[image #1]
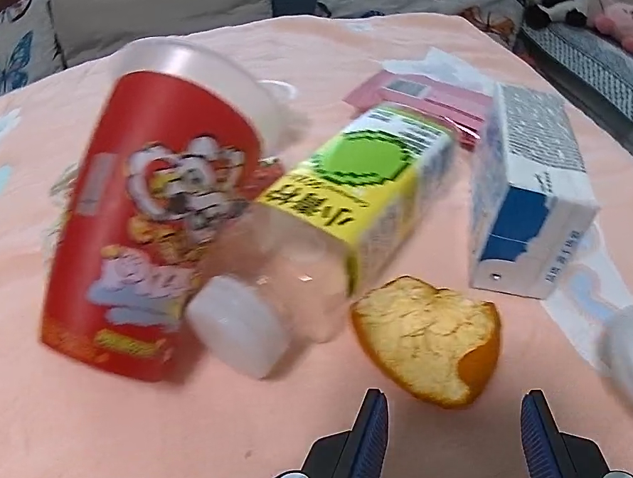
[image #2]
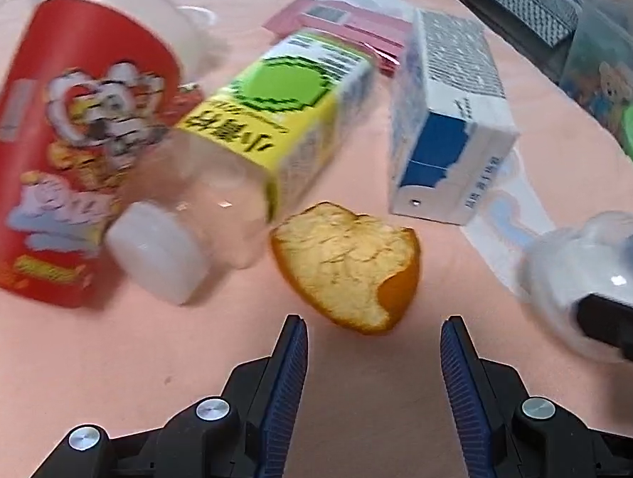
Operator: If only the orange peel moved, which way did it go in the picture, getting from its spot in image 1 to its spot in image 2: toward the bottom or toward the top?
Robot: Toward the top
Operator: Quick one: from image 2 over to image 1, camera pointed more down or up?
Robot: Up
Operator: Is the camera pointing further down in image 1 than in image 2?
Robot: No
